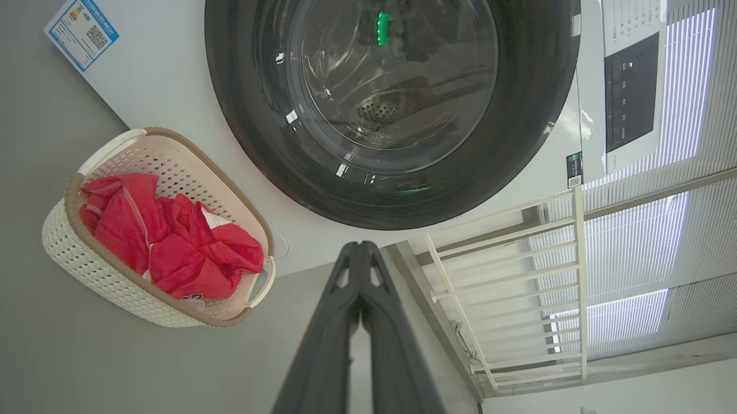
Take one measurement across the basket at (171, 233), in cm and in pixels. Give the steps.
Real size ≈ 25.5 cm
Edge pixels: (115, 303), (221, 171)
Apparent size = √((221 − 115)² + (303 − 171)²) = 169 px
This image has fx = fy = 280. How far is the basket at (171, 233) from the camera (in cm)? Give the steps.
Distance from the camera = focal length × real size ÷ apparent size = 280 × 25.5 ÷ 169 = 42.2 cm
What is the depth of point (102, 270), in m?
0.329
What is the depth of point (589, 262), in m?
1.880
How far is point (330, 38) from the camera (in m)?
0.416
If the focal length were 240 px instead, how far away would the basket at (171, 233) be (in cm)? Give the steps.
Distance from the camera = focal length × real size ÷ apparent size = 240 × 25.5 ÷ 169 = 36.2 cm
